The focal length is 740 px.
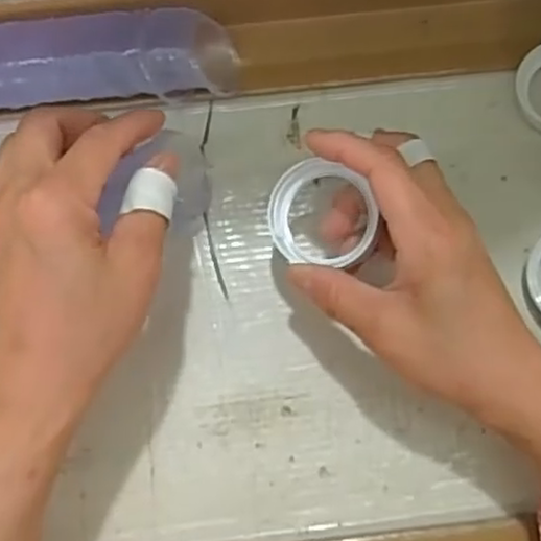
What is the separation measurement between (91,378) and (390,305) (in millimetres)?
123

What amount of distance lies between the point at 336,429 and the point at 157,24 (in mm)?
226

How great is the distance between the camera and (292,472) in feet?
1.265

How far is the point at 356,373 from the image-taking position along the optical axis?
0.390 meters

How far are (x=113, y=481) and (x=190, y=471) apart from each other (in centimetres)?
3.8

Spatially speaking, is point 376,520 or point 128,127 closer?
point 128,127

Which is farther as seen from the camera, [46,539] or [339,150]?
[46,539]

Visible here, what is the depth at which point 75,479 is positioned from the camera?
0.386 metres

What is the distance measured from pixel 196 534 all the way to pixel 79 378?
0.133m

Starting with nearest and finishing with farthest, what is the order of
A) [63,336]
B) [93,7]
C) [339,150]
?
[63,336]
[339,150]
[93,7]

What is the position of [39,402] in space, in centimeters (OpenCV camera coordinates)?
(-8.5, 4.7, 28.5)

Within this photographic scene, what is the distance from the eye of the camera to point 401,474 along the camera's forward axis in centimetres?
38.5

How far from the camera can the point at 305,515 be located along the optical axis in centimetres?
38.2

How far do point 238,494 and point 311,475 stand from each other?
0.037 meters

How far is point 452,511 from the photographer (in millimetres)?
379

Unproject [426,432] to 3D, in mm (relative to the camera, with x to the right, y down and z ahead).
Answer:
(79, 80, 389)

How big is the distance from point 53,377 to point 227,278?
13.2 centimetres

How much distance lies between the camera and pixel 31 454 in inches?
11.18

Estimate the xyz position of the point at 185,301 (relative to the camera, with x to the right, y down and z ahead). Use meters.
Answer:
(-0.045, 0.015, 0.398)

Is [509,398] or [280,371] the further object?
[280,371]

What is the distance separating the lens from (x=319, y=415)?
1.279 ft

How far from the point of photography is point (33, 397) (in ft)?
0.931

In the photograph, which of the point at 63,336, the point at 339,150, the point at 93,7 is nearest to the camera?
the point at 63,336
